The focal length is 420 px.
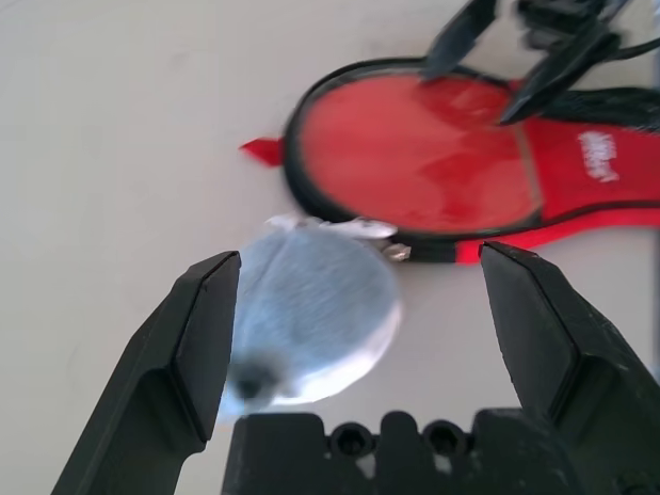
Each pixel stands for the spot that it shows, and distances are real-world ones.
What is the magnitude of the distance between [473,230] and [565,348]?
0.186 metres

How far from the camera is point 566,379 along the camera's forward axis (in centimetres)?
7.9

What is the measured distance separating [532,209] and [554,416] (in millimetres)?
206

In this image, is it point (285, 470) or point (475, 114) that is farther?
point (475, 114)

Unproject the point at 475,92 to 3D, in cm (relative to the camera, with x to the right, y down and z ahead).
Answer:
(11.2, -12.0, 32.5)

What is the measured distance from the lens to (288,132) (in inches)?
12.09

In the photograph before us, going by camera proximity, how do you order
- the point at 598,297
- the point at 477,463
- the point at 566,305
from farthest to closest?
the point at 598,297 > the point at 566,305 > the point at 477,463

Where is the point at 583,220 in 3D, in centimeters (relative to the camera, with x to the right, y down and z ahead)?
(15.4, -1.7, 25.6)

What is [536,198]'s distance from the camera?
267 mm

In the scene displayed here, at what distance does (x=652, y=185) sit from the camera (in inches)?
10.36

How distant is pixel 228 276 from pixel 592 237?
0.249m

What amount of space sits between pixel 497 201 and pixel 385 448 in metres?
0.235

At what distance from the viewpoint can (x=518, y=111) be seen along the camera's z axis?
285mm

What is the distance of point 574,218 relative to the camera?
0.256m

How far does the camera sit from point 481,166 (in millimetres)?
285

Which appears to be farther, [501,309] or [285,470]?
[501,309]

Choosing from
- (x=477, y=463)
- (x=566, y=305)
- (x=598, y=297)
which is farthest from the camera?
(x=598, y=297)

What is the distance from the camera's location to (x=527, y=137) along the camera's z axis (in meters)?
0.295

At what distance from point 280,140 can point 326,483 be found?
281mm

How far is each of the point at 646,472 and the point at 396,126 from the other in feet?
0.905

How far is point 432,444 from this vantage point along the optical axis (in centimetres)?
6.7

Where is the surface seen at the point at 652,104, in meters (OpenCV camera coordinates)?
(0.225, -0.100, 0.293)

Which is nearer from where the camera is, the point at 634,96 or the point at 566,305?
the point at 566,305
